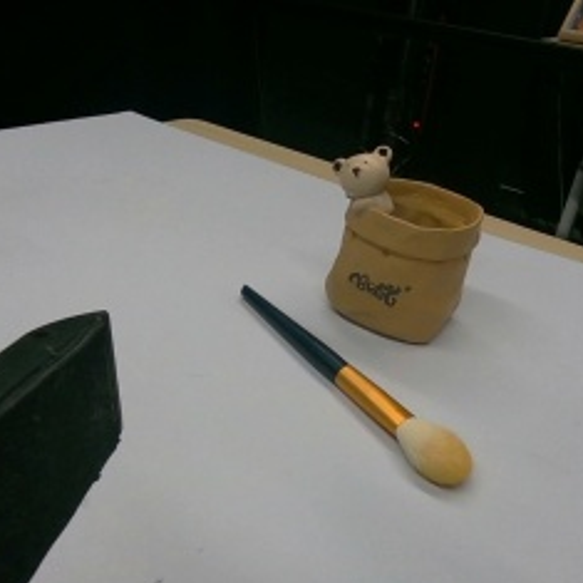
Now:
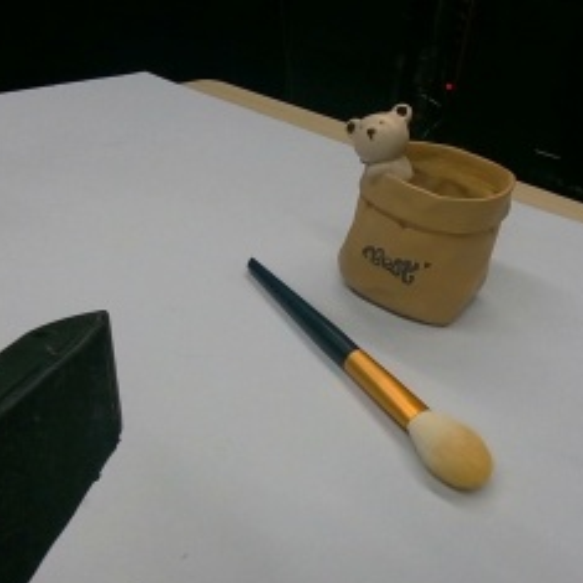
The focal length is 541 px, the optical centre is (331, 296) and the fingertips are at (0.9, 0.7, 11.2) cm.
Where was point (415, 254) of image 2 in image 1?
[397, 279]
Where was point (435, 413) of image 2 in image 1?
[420, 419]
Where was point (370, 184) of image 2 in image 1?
[355, 217]
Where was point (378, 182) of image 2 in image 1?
[362, 215]
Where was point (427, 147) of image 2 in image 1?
[406, 184]
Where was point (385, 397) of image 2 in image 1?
[374, 406]
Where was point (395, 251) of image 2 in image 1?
[379, 277]
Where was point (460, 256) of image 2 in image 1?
[437, 281]
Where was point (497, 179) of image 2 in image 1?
[468, 212]
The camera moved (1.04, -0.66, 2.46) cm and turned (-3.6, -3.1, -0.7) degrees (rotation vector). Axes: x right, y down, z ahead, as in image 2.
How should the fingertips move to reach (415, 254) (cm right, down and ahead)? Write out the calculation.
In image 1: (397, 279)
Lens distortion: small, but the point shifts too little to triangulate reliably
Depth ~ 27.2 cm
Right of the camera = (x - centre x) * depth / focal length = (415 - 331) * 27.2 / 541 = 4.2 cm
Down from the camera = (y - centre y) * depth / focal length = (254 - 296) * 27.2 / 541 = -2.1 cm
From the fingertips = (right, down, depth) - fingertips = (4.2, -2.1, 27.2) - (0.9, 0.7, 11.2) = (3.3, -2.8, 16.0) cm
Is that point where the fingertips would close? no
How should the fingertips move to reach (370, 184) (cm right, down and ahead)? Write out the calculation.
In image 1: (355, 217)
Lens distortion: small
Corrected for the turn = (355, 217) rotated by (3.6, 3.1, 0.7) degrees = (386, 182)
Parallax in x = 386 - 370 = 16 px
Pixels from centre = 386 - 331 = 55 px
Depth = (focal length * move right - pixels from centre * move ahead) / parallax = (541 * 1.04 - 55 * 2.46) / 16 = (562.64 - 135.3) / 16 = 427.34 / 16 = 26.7 cm
Right of the camera = (x - centre x) * depth / focal length = (370 - 331) * 26.7 / 541 = 1.9 cm
Down from the camera = (y - centre y) * depth / focal length = (184 - 296) * 26.7 / 541 = -5.5 cm
From the fingertips = (right, down, depth) - fingertips = (1.9, -5.5, 26.7) - (0.9, 0.7, 11.2) = (1.0, -6.2, 15.5) cm
Is that point where the fingertips would close? no
